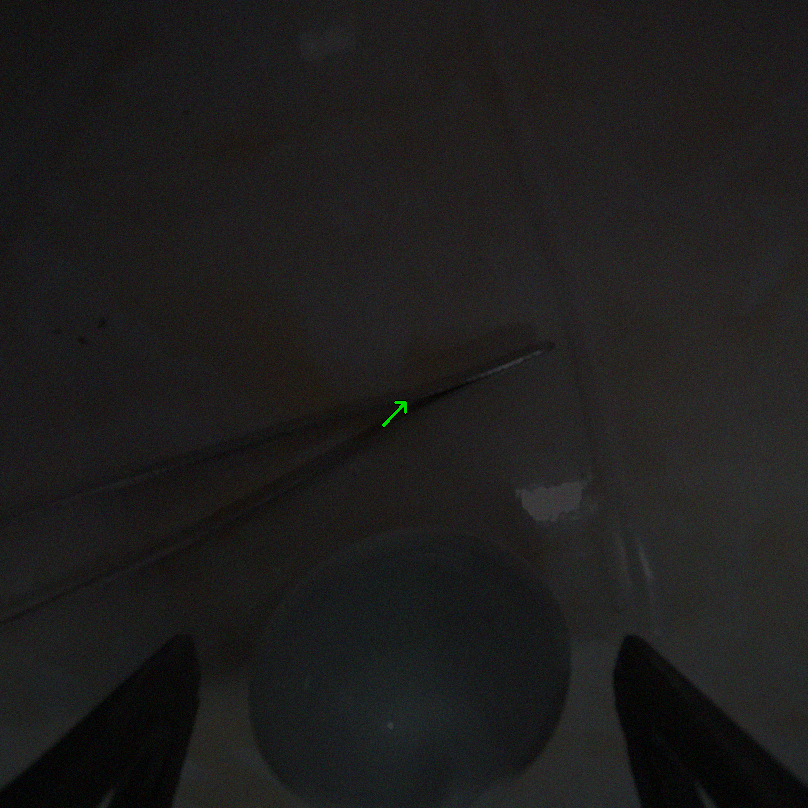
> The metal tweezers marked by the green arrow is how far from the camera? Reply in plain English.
The camera is 10.5 cm from the metal tweezers marked by the green arrow.
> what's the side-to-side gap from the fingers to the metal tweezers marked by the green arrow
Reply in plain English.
About 0.2 cm right.
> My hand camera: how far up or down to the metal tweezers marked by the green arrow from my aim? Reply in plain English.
Jog 4.1 cm up.
